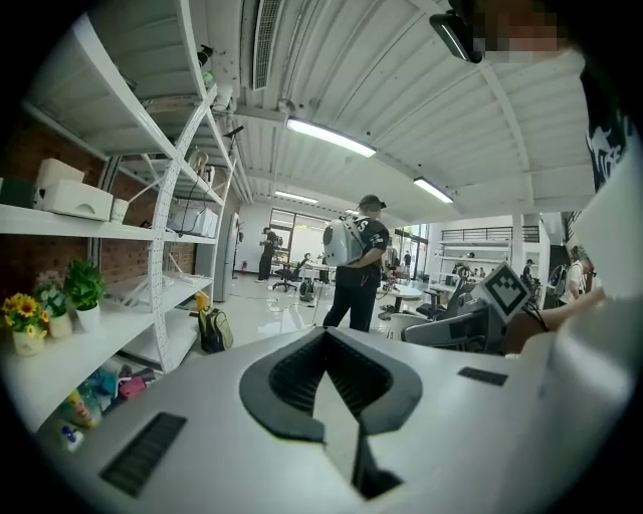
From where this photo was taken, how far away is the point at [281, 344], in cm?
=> 7.5 cm
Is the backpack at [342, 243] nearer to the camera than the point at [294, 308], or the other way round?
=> The backpack at [342, 243]
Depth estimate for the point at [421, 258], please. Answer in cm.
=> 418.8 cm
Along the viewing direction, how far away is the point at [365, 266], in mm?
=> 1233 mm
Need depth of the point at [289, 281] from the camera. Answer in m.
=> 4.202 m
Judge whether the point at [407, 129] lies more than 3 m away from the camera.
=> No
